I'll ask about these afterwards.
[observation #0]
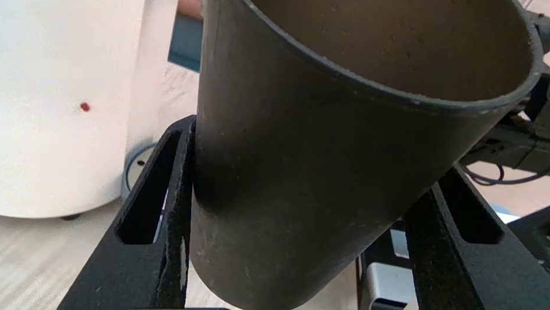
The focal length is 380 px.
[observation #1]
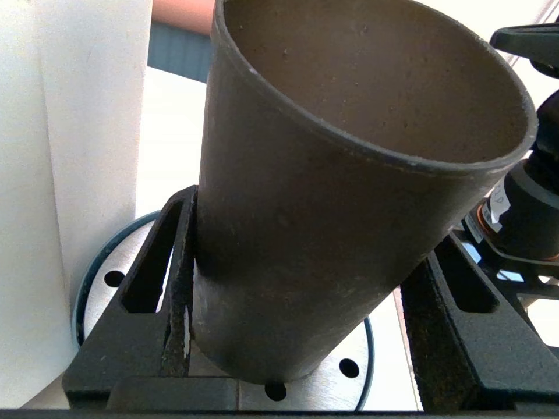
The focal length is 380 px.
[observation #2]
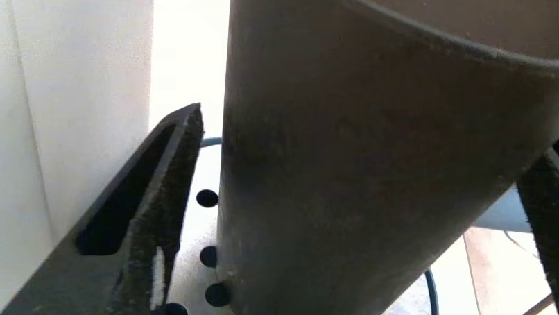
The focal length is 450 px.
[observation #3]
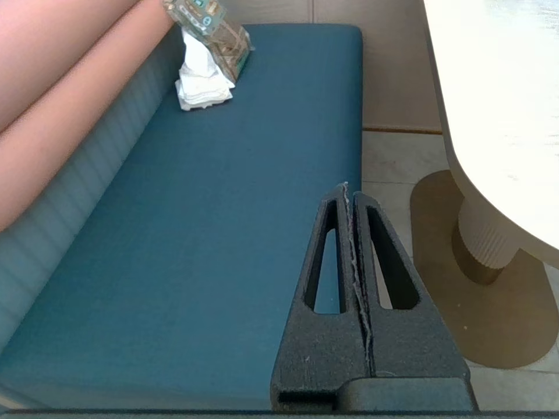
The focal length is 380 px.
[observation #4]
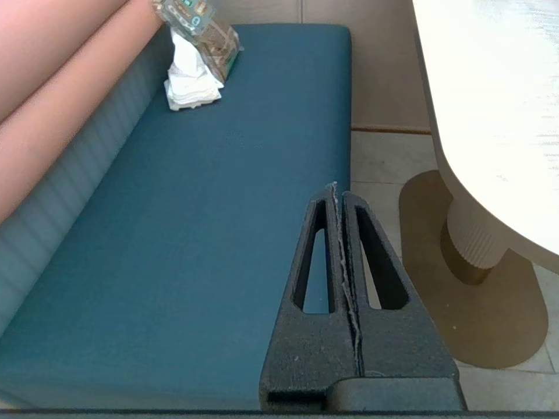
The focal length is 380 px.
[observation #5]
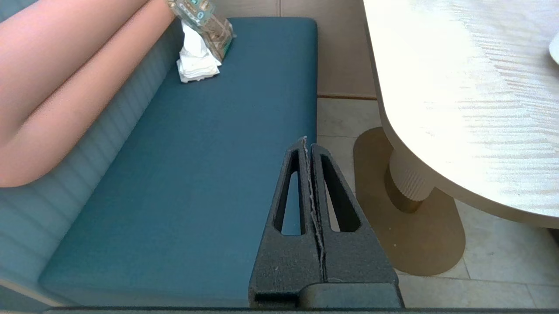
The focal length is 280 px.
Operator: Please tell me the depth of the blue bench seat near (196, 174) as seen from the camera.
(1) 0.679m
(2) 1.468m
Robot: 1
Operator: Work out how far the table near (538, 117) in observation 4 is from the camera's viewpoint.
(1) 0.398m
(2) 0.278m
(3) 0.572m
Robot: 1
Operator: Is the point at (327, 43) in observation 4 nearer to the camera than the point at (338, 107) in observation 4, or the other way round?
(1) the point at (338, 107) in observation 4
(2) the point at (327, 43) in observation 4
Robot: 1
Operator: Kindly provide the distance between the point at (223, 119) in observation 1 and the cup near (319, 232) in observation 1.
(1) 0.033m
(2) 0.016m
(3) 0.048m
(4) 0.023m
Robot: 1
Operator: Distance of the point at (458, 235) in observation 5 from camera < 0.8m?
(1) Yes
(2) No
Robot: 2
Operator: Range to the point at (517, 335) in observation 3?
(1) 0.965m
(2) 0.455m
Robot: 1
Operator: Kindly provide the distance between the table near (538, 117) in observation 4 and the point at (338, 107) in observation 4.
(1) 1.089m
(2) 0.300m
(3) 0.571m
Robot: 3
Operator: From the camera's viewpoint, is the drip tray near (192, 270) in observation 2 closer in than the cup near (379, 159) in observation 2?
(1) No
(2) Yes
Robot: 1
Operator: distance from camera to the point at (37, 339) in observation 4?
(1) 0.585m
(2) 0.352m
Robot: 1
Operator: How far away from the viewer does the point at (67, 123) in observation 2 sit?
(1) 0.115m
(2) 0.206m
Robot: 1
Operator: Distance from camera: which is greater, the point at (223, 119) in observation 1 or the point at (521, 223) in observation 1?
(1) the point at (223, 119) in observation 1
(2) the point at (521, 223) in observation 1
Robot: 2
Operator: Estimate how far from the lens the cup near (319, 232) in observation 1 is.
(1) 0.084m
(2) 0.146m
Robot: 1
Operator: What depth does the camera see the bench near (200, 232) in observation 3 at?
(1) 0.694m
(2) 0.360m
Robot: 1
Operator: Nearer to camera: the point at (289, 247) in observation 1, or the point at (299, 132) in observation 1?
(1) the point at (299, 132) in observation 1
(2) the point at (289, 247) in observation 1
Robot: 1
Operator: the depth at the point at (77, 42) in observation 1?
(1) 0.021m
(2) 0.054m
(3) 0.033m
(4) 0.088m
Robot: 4
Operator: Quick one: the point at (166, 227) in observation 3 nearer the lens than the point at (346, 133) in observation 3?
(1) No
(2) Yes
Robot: 2
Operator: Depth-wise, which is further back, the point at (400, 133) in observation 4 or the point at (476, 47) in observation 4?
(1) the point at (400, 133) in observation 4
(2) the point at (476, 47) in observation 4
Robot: 1
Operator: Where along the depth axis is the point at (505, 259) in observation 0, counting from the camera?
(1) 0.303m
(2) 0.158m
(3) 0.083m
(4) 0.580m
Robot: 3
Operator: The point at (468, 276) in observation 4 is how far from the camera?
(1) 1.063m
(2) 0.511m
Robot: 1
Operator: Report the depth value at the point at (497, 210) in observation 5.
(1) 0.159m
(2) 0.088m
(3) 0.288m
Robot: 3
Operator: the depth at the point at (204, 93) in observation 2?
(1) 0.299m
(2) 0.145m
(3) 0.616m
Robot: 1
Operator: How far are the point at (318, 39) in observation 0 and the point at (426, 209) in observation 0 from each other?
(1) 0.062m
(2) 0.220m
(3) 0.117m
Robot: 1
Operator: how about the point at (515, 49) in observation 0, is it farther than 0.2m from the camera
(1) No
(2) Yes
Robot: 1
